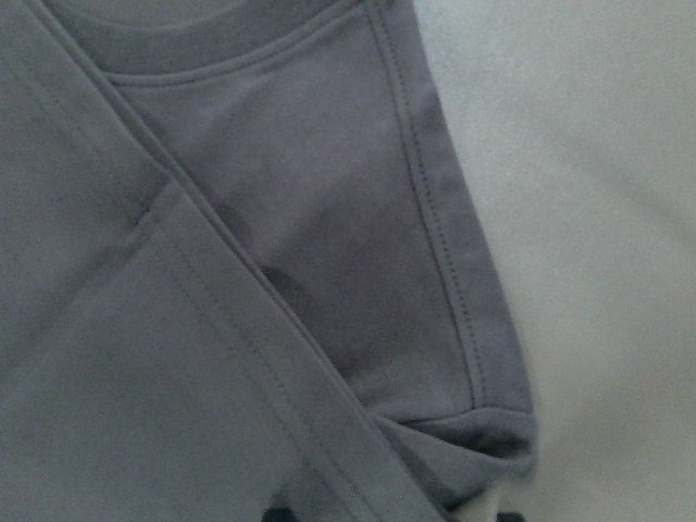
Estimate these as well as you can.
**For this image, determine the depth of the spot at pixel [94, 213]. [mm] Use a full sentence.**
The z-distance from the camera to the spot at pixel [94, 213] is 167 millimetres.

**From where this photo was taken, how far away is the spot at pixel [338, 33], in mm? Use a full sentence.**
The estimated depth of the spot at pixel [338, 33] from the camera is 155 millimetres.

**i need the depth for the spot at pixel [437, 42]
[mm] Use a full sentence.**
The spot at pixel [437, 42] appears at a camera distance of 150 millimetres.

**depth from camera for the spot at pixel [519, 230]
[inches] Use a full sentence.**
The spot at pixel [519, 230] sits 6 inches from the camera.

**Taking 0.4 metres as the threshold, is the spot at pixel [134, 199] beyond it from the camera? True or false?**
false

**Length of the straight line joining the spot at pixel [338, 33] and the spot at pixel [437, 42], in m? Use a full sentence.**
From the spot at pixel [338, 33] to the spot at pixel [437, 42] it is 0.03 metres.

